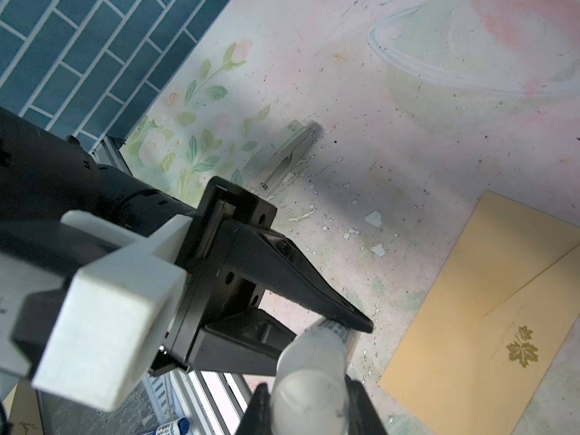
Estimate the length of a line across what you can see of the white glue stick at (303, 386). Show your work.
Physical span ≈ 2.2 cm
Edge pixels: (273, 384), (347, 390)
Span in the image = √((347 − 273)² + (390 − 384)²) = 74 px
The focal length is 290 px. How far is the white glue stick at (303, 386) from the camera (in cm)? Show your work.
Distance = focal length × physical span ÷ span in the image = 290 × 2.2 ÷ 74 = 8.6 cm
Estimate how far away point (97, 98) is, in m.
0.572
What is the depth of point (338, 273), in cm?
35.4
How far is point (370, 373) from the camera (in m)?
0.316
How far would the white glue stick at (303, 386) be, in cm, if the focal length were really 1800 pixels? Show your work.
Distance = focal length × physical span ÷ span in the image = 1800 × 2.2 ÷ 74 = 53.5 cm
